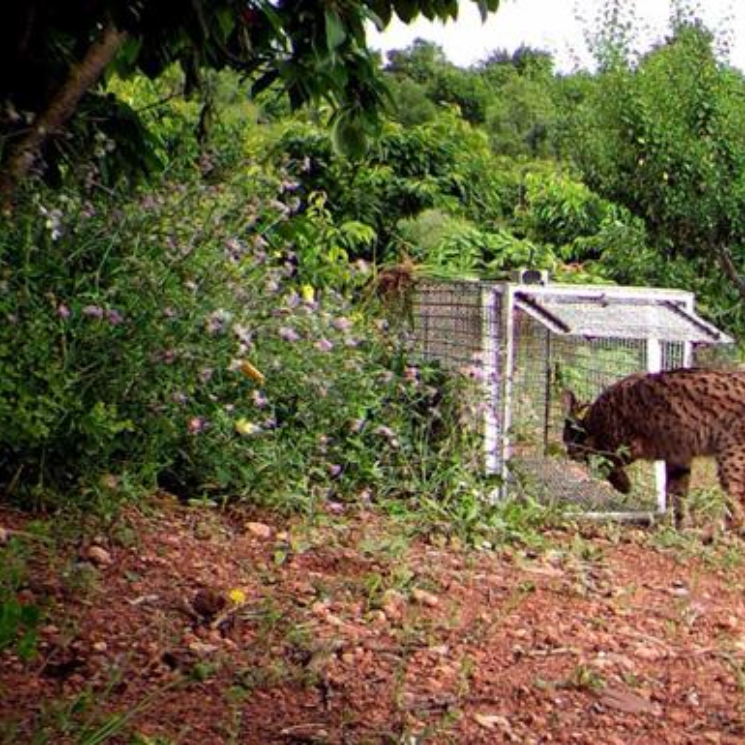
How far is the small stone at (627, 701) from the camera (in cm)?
436.3
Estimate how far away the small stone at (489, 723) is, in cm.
400.8
